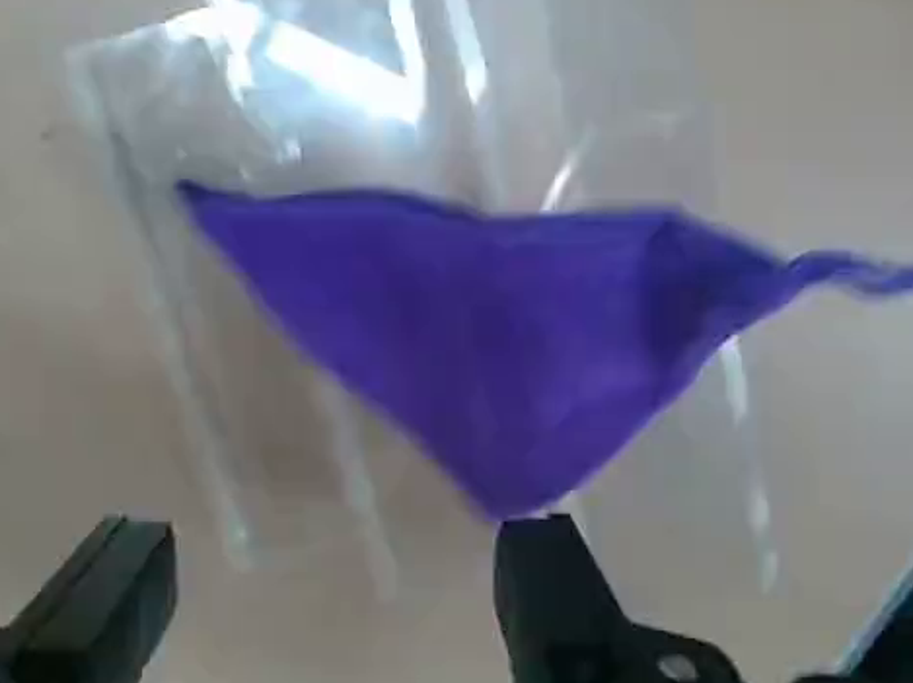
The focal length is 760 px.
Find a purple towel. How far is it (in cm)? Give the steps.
Position in the image: (511, 318)
Endpoints: (575, 486), (593, 211)
Apparent span = sqrt((593 - 575)^2 + (486 - 211)^2) = 276 px
True span: about 10.3 cm
Depth = focal length * true span / apparent span = 760 * 10.3 / 276 = 28.4 cm
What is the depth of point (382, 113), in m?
0.394
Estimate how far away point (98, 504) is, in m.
0.431
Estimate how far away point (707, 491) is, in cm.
45.5
